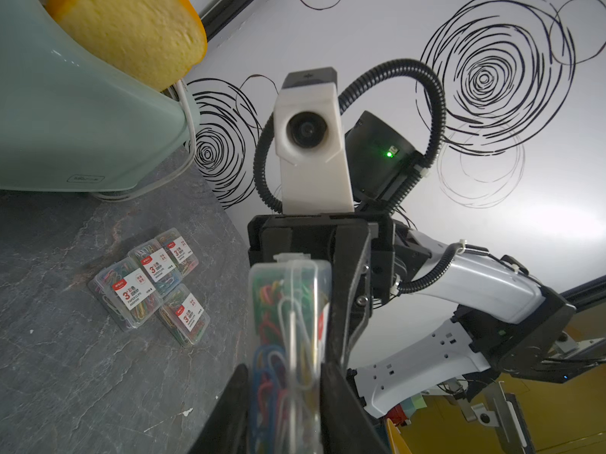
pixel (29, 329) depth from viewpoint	7.8in.
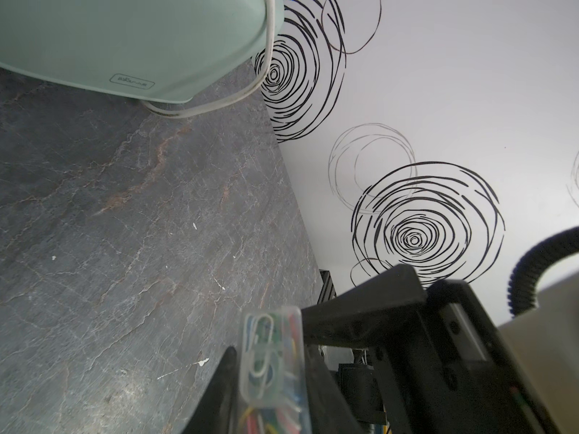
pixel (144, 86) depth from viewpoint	8.8in.
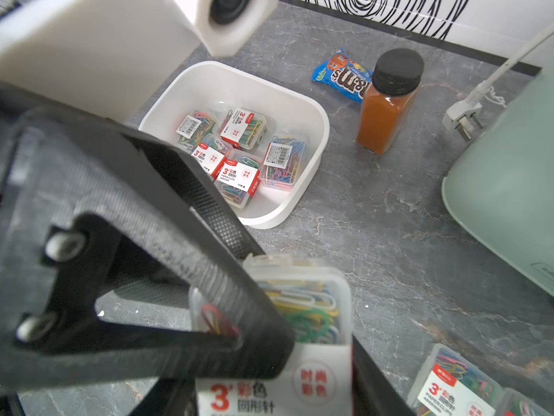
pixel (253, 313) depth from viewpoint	2.5in.
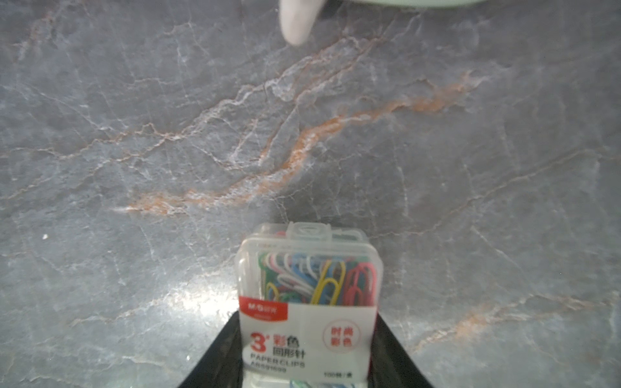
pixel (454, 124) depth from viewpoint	3.7in.
